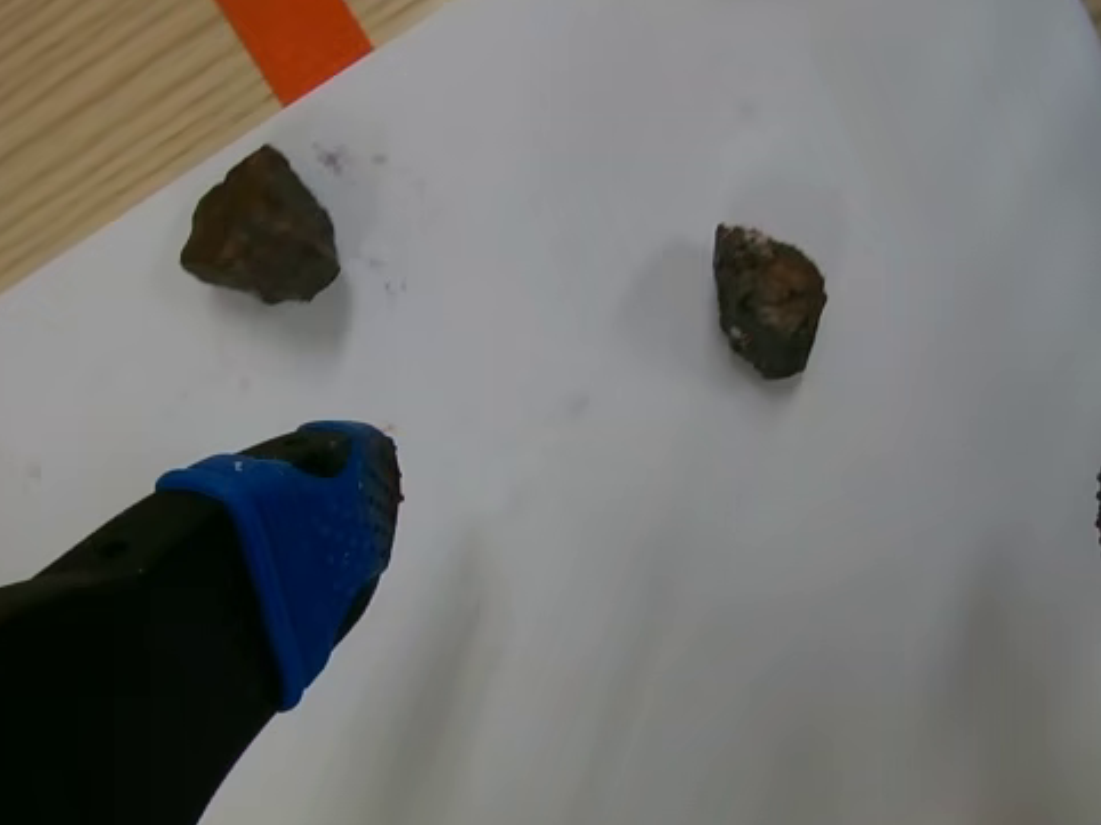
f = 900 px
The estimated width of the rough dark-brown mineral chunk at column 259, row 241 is 25 mm.
